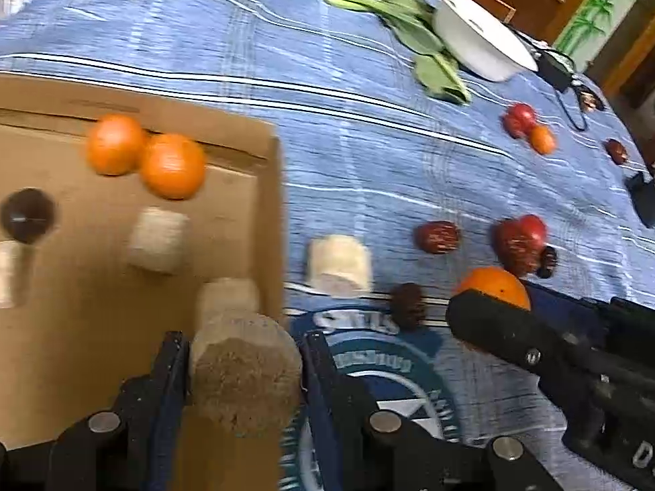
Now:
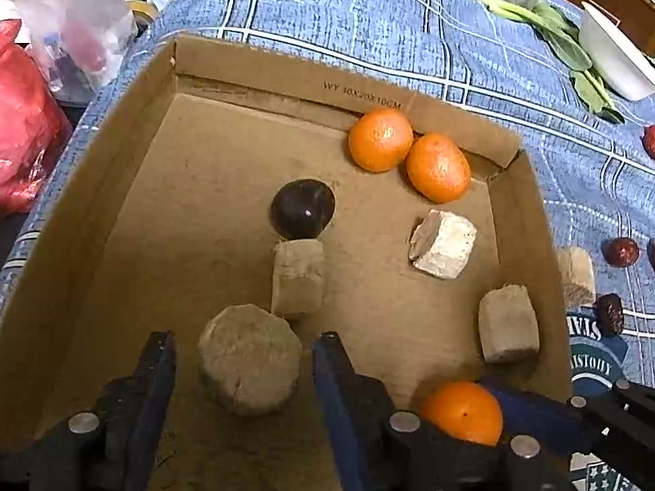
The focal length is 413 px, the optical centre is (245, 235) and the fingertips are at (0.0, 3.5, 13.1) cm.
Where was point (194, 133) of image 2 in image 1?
out of view
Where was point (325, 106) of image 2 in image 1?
[74, 119]
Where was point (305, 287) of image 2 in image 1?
out of view
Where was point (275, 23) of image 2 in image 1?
[57, 45]
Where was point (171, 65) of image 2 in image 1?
out of view
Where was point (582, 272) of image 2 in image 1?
[343, 261]
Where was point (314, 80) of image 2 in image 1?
[58, 97]
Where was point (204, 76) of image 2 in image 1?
out of view
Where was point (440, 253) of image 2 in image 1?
[143, 249]
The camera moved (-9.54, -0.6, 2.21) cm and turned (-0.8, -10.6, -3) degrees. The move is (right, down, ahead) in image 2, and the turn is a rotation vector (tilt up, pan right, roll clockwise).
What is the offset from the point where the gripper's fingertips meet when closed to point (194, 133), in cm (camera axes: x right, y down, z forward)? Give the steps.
In image 1: out of view, so can't triangulate
Estimated depth ~ 20.5 cm
Right of the camera ~ -2.6 cm
Down from the camera ~ -5.2 cm
Offset = (right, down, depth) - fingertips = (-2.6, -5.2, 20.5) - (0.0, 3.5, 13.1) = (-2.6, -8.7, 7.4) cm
Between the fingers? no
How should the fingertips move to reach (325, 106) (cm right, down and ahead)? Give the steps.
In image 1: (74, 119)
Lens distortion: too large to triangulate
Estimated depth ~ 20.9 cm
Right of the camera ~ 4.3 cm
Down from the camera ~ -6.8 cm
Offset = (right, down, depth) - fingertips = (4.3, -6.8, 20.9) - (0.0, 3.5, 13.1) = (4.3, -10.3, 7.8) cm
Between the fingers? no
